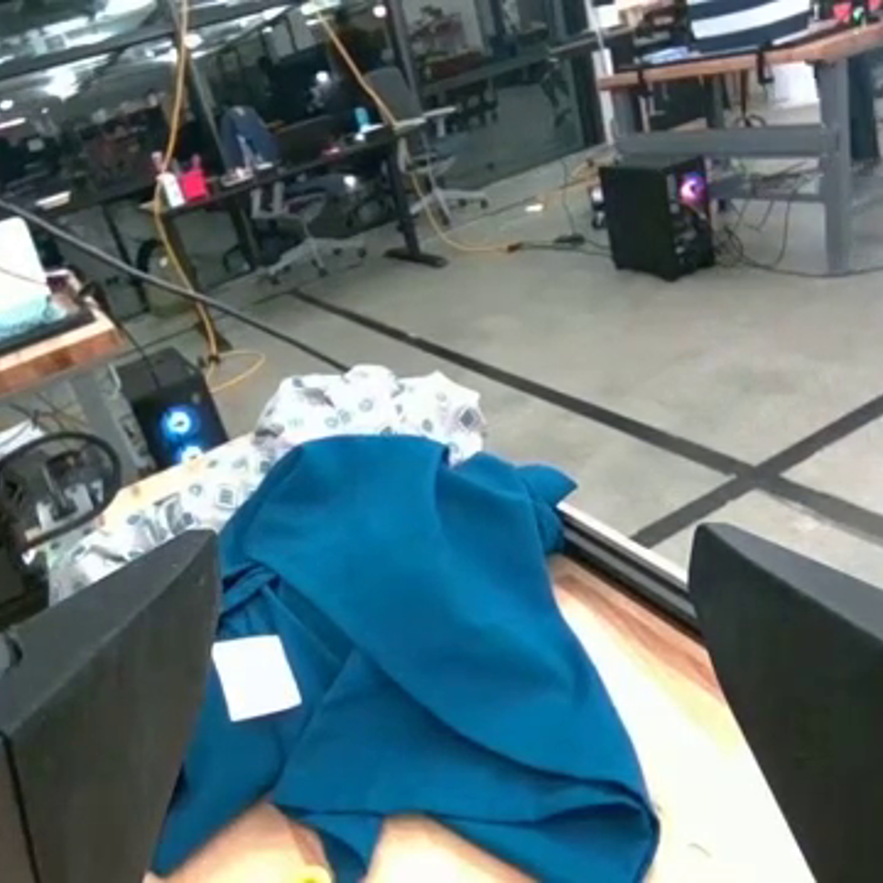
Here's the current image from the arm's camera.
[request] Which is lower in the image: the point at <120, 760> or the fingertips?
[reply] The point at <120, 760>.
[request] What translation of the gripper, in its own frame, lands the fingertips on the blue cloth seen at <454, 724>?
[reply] 2.0 centimetres right, then 23.8 centimetres down, then 25.4 centimetres forward.
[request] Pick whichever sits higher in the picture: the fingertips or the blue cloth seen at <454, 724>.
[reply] The fingertips.
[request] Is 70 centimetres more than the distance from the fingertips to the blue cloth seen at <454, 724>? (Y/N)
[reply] Y.
